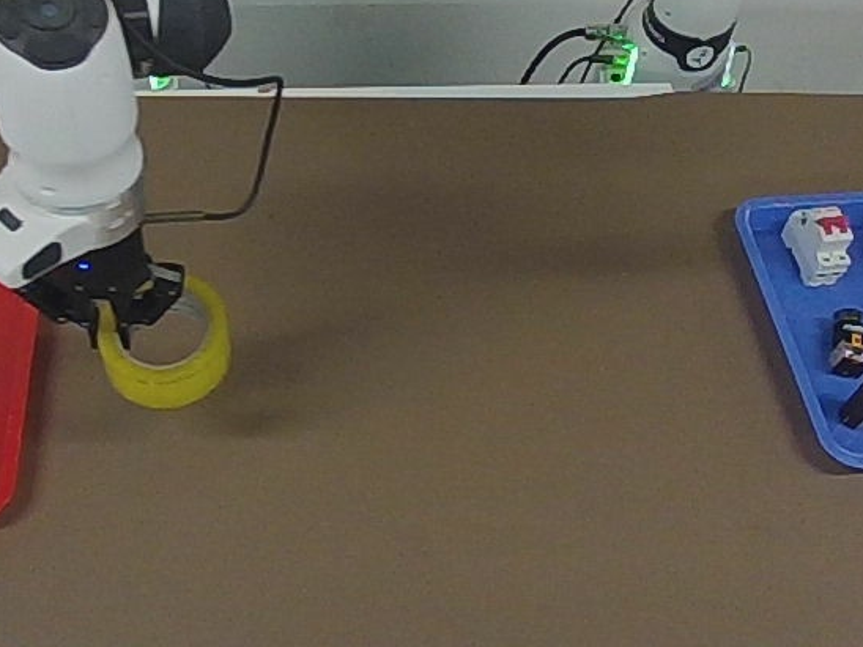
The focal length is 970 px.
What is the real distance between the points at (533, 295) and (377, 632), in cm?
40.3
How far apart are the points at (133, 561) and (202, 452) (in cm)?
12.0
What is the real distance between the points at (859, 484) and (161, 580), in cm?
67.2
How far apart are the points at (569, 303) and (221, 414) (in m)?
0.40
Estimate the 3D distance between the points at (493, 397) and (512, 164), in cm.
33.0
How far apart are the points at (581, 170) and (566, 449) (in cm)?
37.9
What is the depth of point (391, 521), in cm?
91.2
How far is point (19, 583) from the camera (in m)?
0.87
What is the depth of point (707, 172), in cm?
117.2
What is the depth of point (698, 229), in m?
1.12
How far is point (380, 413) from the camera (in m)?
0.98
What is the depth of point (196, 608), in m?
0.86
